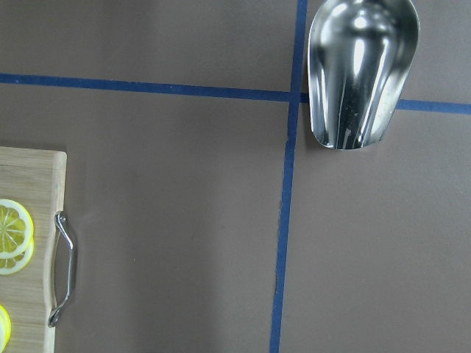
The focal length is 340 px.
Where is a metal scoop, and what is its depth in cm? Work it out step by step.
Pixel: (363, 66)
Opposite edges: (307, 75), (408, 75)
Apparent size = 408 - 307 = 101 px
True size ≈ 9.1 cm
Distance = focal length · true size / apparent size = 340 · 9.1 / 101 = 30.6 cm
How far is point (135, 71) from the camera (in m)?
0.34
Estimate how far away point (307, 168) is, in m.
0.34
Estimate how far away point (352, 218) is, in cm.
34.2
